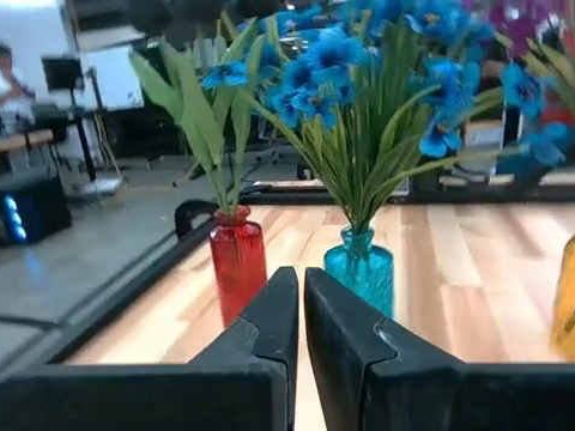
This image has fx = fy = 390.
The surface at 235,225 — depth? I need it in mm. 365 millimetres
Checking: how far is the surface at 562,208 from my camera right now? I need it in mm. 659 millimetres
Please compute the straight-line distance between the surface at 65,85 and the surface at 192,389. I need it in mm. 4231 millimetres
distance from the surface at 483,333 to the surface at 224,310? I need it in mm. 249 millimetres
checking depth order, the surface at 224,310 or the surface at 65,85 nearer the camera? The surface at 224,310
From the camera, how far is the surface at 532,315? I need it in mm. 397 millimetres
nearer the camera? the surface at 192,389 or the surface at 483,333 The surface at 192,389
